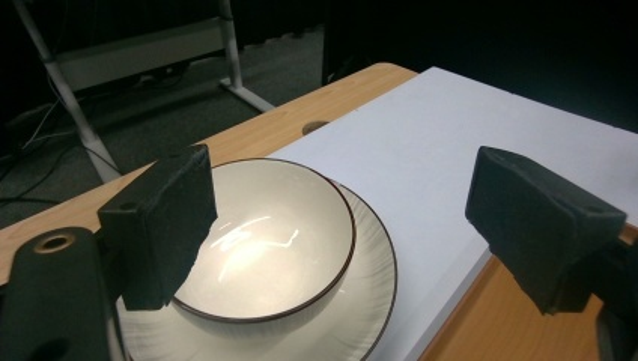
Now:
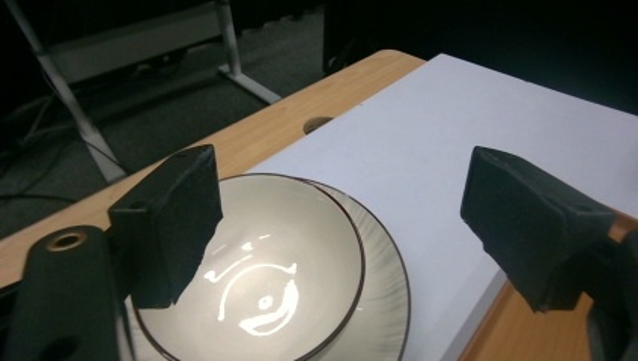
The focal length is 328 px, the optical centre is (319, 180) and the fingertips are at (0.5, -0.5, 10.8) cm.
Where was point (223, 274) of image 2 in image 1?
[226, 249]
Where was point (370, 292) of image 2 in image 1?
[362, 270]
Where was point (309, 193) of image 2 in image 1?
[306, 175]
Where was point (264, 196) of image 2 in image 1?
[264, 178]
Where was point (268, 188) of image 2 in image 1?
[268, 171]
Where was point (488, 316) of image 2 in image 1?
[469, 293]
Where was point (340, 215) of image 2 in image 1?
[335, 194]
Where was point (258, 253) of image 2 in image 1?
[257, 232]
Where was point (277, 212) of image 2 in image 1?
[276, 194]
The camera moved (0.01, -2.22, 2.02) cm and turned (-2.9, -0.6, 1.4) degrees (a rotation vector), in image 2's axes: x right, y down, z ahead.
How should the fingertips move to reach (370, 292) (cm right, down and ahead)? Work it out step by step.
Same point in image 1: (362, 270)
Lens distortion: small
With the camera's turn undone = (362, 270) rotated by (2.9, 0.6, -1.4) degrees = (367, 251)
Parallax in y = 251 - 292 = -41 px
Pixels from centre = 251 - 180 = 71 px
Depth = (focal length × move down - pixels from centre × move ahead) / parallax = (328 × (-2.22) - 71 × 2.02) / (-41) = (-728.16 - 143.42) / (-41) = -871.58 / (-41) = 21.3 cm
Right of the camera = (x - centre x) × depth / focal length = (370 - 319) × 21.3 / 328 = 3.3 cm
Down from the camera = (y - centre y) × depth / focal length = (292 - 180) × 21.3 / 328 = 7.3 cm
From the fingertips = (right, down, depth) - fingertips = (3.3, 7.3, 21.3) - (0.5, -0.5, 10.8) = (2.8, 7.8, 10.5) cm
Between the fingers? no
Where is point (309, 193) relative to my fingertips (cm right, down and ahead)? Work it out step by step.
Same point in image 1: (306, 175)
Lens distortion: small
With the camera's turn undone = (306, 175) rotated by (2.9, 0.6, -1.4) degrees = (309, 159)
Parallax in y = 159 - 193 = -34 px
Pixels from centre = 159 - 180 = -21 px
Depth = (focal length × move down - pixels from centre × move ahead) / parallax = (328 × (-2.22) - (-21) × 2.02) / (-34) = (-728.16 - (-42.42)) / (-34) = -685.74 / (-34) = 20.2 cm
Right of the camera = (x - centre x) × depth / focal length = (309 - 319) × 20.2 / 328 = -0.6 cm
Down from the camera = (y - centre y) × depth / focal length = (193 - 180) × 20.2 / 328 = 0.8 cm
From the fingertips = (right, down, depth) - fingertips = (-0.6, 0.8, 20.2) - (0.5, -0.5, 10.8) = (-1.1, 1.3, 9.4) cm
Between the fingers? no
